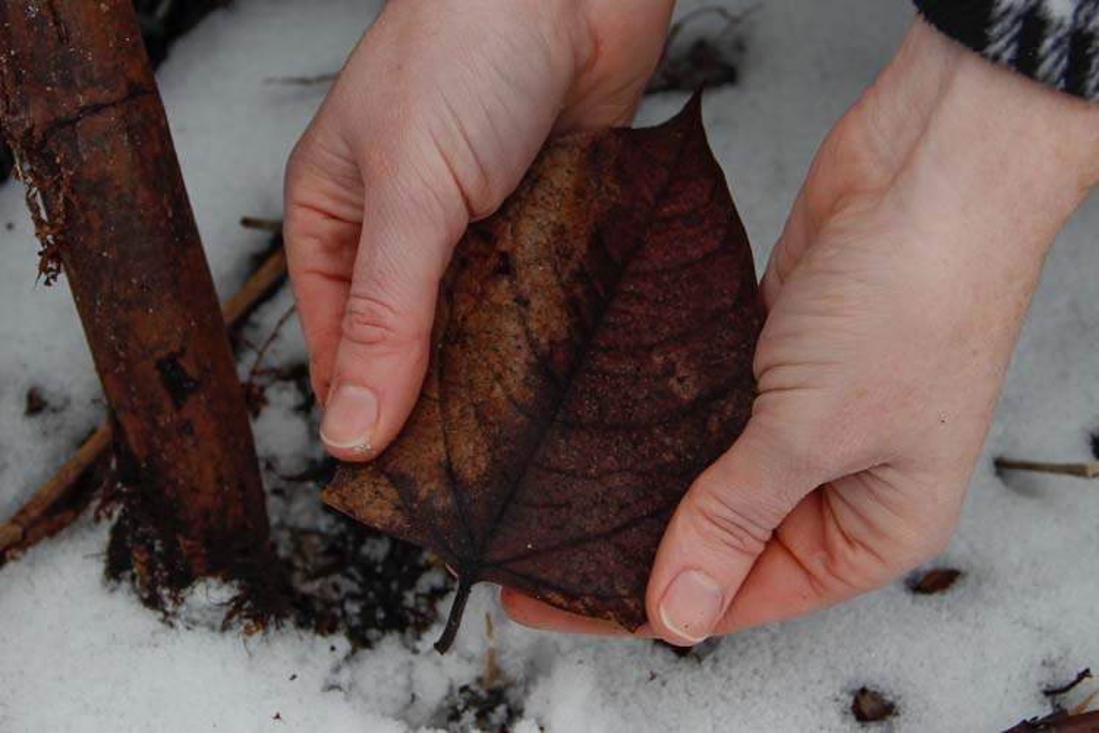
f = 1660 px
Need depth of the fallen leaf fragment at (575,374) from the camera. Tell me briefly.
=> About 37 centimeters from the camera.
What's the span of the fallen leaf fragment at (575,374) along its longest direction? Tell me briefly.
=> close to 14 centimeters
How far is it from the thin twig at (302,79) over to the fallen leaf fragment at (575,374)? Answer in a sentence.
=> My estimate is 19 centimeters.
